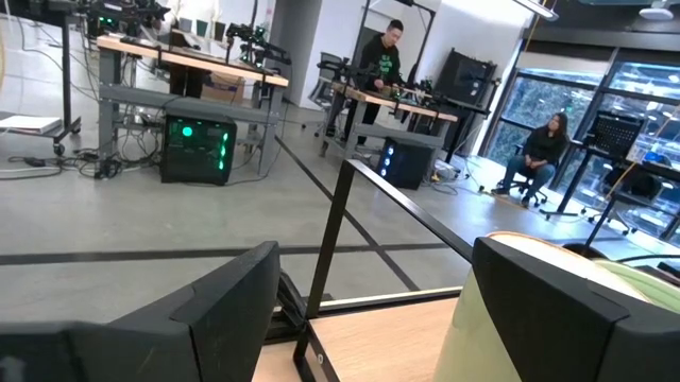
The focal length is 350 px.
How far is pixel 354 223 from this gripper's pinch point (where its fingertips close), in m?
2.428

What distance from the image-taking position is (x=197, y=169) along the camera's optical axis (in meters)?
2.415

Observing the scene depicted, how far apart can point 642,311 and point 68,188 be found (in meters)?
2.484

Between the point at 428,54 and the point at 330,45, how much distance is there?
4.959 ft

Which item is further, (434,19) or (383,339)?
(434,19)

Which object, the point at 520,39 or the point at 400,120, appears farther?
the point at 520,39

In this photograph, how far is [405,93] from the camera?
3.456 m

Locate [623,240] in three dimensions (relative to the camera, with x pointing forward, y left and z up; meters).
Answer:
(3.737, -3.071, -0.505)

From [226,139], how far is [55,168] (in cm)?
104.1

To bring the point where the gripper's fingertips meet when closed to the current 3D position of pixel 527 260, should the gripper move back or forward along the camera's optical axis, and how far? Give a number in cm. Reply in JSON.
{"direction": "back", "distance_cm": 2.3}

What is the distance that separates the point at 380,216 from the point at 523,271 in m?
2.701

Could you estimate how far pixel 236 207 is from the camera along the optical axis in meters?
2.283

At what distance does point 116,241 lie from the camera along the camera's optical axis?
5.383 ft

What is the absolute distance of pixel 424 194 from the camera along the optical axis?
3.477 m

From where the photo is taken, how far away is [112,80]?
219.0 centimetres

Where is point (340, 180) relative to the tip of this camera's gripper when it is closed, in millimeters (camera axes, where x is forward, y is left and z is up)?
(127, 12, 28)

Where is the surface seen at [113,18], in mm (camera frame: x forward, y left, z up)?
(2264, 1533, 1172)

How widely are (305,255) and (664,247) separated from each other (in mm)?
4029

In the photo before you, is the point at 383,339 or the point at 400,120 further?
the point at 400,120

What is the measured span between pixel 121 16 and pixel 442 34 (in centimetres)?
360.9

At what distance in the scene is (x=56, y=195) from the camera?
1.848 meters

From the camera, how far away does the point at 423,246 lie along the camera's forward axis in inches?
97.41

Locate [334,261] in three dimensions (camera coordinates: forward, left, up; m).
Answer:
(1.992, 0.054, -0.388)

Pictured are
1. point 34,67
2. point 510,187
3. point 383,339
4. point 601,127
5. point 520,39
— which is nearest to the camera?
point 383,339

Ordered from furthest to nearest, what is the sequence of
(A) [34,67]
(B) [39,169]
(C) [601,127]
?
(C) [601,127] → (A) [34,67] → (B) [39,169]

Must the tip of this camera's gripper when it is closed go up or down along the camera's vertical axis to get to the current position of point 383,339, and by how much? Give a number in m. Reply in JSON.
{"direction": "down", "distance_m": 0.102}

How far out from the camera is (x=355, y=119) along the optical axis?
3.320 metres
